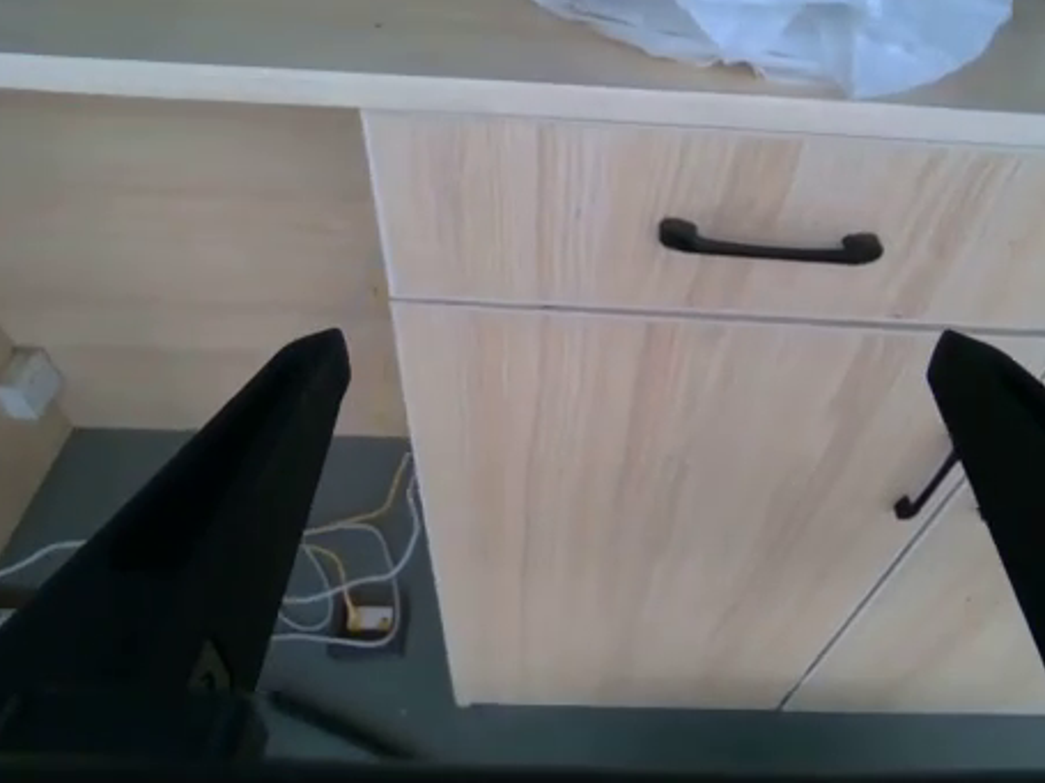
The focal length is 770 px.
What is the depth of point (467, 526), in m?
0.68
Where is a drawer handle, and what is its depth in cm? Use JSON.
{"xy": [857, 251], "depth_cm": 43.9}
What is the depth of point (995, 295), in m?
0.48
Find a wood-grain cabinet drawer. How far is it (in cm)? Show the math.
Location: (669, 462)
Opposite edges: (425, 502), (891, 509)
Apparent span = √((891 − 425)² + (509 − 502)²) = 466 px
True span ≈ 40.3 cm
Depth = focal length × true span / apparent span = 770 × 40.3 / 466 = 66.6 cm
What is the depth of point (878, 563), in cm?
74.7
